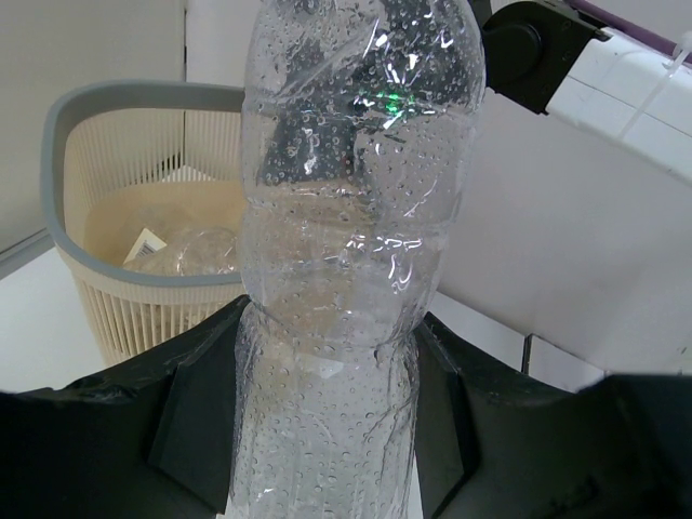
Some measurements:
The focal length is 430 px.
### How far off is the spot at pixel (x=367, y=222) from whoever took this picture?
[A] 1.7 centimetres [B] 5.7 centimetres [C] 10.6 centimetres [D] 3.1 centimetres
C

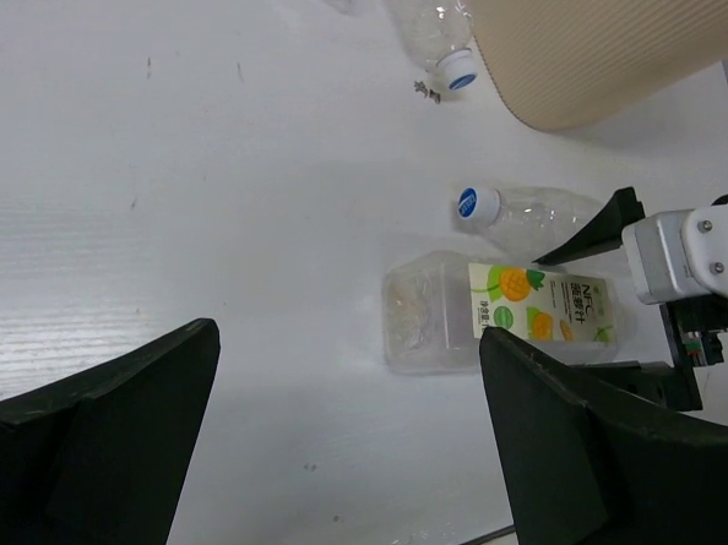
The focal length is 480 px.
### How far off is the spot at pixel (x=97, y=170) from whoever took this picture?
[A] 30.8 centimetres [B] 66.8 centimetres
A

